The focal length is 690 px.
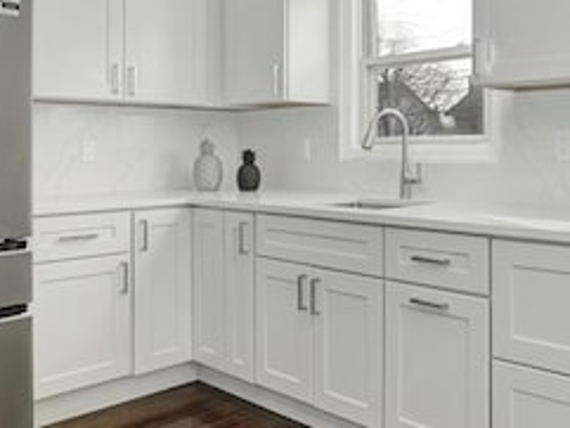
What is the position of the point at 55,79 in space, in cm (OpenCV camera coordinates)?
(-101, -63, 340)

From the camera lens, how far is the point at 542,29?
7.25ft

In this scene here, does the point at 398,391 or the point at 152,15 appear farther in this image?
the point at 152,15

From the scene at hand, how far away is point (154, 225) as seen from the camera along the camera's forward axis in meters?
3.36

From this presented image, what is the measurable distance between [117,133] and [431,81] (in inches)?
66.7

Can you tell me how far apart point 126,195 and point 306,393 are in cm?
150

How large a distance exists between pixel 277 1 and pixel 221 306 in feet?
4.97

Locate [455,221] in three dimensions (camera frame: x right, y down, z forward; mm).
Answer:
(559, 25, 2195)

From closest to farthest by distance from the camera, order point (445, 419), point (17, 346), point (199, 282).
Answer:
point (445, 419) → point (17, 346) → point (199, 282)

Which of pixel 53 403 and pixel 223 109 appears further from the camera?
pixel 223 109

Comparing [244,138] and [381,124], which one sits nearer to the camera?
[381,124]

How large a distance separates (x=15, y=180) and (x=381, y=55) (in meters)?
1.72

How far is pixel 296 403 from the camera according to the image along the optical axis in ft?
9.93

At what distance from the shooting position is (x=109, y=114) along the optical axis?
3830 millimetres

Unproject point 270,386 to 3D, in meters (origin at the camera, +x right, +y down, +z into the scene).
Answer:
(-0.03, 0.71, 3.06)

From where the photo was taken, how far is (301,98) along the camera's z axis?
3517mm

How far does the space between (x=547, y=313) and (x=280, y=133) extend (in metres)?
2.30

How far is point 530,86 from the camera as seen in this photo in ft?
7.87

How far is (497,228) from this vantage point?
2043 mm

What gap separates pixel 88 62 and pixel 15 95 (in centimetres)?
80

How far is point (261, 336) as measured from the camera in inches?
122

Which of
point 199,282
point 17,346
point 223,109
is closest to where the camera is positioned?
point 17,346

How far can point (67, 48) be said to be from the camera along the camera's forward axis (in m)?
3.41
